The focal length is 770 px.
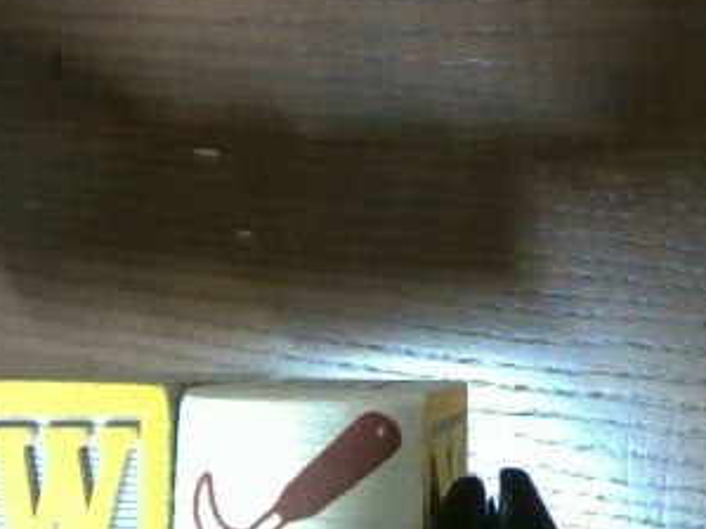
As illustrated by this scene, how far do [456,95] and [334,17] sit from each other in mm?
28

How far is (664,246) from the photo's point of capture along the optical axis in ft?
0.435

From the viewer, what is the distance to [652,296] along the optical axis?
0.135 meters

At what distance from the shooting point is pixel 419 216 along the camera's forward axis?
147 mm

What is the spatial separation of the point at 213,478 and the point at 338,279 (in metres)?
0.071

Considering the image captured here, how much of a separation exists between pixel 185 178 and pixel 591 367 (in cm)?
9.0

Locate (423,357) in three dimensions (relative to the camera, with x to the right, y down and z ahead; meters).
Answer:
(0.015, 0.019, 0.153)

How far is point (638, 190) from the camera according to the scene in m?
0.132

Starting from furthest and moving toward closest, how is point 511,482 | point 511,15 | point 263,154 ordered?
point 263,154 → point 511,15 → point 511,482

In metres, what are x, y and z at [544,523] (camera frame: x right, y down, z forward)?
(0.020, 0.026, 0.077)

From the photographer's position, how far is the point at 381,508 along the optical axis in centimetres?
8.4

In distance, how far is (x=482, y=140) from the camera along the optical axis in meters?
0.140

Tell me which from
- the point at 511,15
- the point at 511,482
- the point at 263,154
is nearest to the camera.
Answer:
the point at 511,482

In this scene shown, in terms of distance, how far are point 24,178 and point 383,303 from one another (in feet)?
0.272

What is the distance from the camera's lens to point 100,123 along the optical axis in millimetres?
167

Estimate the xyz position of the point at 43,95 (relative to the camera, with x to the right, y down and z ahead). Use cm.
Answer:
(-6.3, -3.5, 17.0)

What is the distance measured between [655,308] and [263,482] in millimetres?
83

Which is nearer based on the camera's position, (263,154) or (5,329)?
(263,154)

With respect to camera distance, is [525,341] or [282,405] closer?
[282,405]

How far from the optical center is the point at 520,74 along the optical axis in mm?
136

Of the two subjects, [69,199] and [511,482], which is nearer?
[511,482]

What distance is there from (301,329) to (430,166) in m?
0.043

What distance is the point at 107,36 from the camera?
0.162 metres
